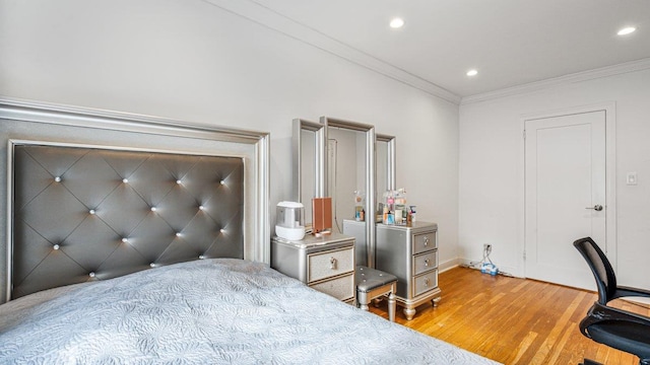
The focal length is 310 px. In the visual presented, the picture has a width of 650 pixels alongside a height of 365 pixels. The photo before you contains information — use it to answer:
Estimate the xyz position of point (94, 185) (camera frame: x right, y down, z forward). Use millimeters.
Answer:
(-1099, 12, 1483)

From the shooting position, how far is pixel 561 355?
2.16m

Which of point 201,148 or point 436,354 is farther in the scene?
point 201,148

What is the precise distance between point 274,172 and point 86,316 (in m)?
1.50

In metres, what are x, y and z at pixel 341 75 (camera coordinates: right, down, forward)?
(0.16, -1.01, 2.92)

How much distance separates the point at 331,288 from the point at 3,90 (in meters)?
1.99

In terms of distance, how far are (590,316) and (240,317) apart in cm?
191

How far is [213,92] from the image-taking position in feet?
6.75

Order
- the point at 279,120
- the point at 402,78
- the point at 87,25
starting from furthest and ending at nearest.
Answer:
1. the point at 402,78
2. the point at 279,120
3. the point at 87,25

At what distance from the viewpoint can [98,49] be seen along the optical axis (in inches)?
63.6

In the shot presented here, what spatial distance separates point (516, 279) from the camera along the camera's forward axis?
3945 mm

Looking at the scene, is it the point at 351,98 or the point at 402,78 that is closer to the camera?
the point at 351,98

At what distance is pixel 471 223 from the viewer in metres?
4.48

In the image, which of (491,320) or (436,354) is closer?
(436,354)

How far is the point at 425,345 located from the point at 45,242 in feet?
5.36

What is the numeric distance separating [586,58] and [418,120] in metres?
1.72

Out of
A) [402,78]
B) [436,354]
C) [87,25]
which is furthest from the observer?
[402,78]

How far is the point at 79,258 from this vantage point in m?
1.45

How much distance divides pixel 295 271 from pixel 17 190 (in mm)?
1420

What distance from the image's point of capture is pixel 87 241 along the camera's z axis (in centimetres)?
147

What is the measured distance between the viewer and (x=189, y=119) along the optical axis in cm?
195

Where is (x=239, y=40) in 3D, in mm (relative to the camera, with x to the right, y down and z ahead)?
(-600, -997, 2170)

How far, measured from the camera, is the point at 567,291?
3.51 m
